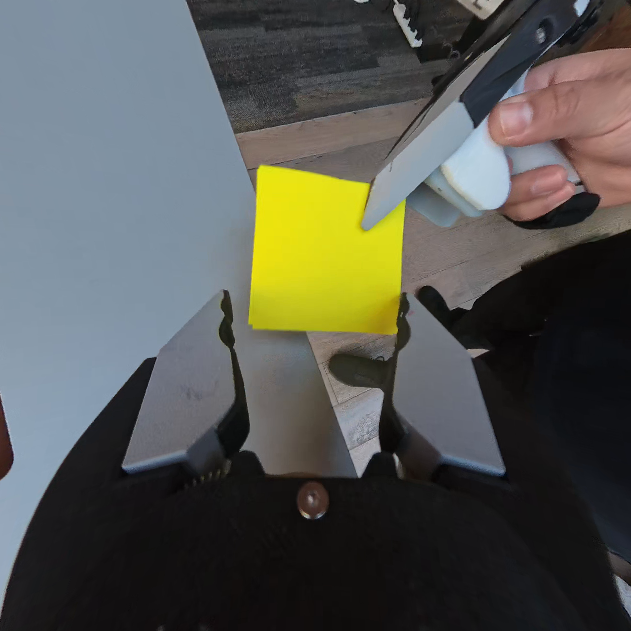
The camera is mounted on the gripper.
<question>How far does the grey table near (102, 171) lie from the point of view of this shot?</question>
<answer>162mm</answer>
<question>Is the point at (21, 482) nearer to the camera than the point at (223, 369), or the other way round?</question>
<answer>The point at (223, 369)</answer>
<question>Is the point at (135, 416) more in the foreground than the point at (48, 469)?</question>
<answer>Yes</answer>
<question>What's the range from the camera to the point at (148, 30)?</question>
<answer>183mm</answer>
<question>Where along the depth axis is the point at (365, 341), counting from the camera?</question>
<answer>1056mm</answer>
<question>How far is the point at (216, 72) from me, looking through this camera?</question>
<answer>1125mm</answer>
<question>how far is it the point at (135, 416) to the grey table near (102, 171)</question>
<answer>170mm</answer>
